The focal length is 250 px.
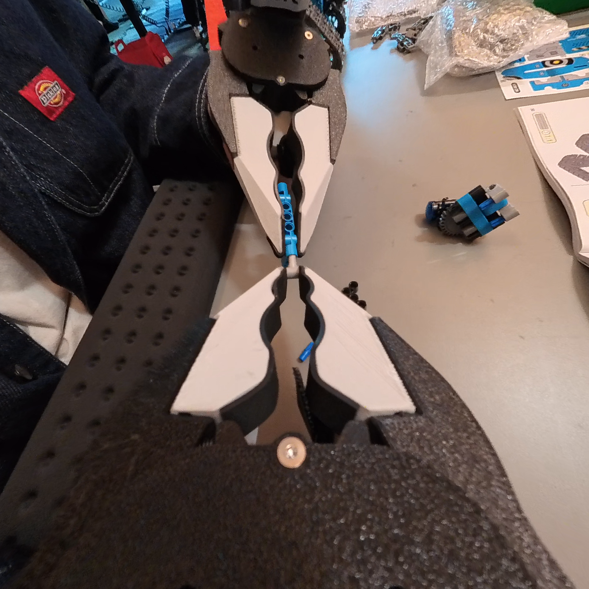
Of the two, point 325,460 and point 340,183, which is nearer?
point 325,460

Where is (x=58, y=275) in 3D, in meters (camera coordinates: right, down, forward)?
(-0.202, -0.016, 0.211)

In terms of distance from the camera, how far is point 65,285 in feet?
0.732

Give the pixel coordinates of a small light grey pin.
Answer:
(292, 271)

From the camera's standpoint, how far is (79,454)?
163mm

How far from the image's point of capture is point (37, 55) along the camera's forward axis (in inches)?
7.63

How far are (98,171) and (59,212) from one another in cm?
5.6

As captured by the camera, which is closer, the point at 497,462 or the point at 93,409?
the point at 497,462

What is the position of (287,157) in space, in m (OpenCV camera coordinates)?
(-0.006, -0.105, 0.191)

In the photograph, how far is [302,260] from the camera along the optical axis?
22.9 cm

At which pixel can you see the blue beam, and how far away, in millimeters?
(289, 220), 158 millimeters

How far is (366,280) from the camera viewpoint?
20.5cm

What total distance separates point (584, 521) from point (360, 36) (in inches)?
24.26

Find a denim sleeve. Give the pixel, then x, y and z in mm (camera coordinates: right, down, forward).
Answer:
[95, 127], at (-185, -155, 230)

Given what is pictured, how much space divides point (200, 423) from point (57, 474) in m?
0.183

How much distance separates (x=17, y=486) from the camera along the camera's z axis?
0.158 m

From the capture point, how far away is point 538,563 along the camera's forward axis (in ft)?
0.134

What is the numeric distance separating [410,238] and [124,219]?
0.975 ft

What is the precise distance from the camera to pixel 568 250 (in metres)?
0.179

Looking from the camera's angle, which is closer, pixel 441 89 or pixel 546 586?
pixel 546 586
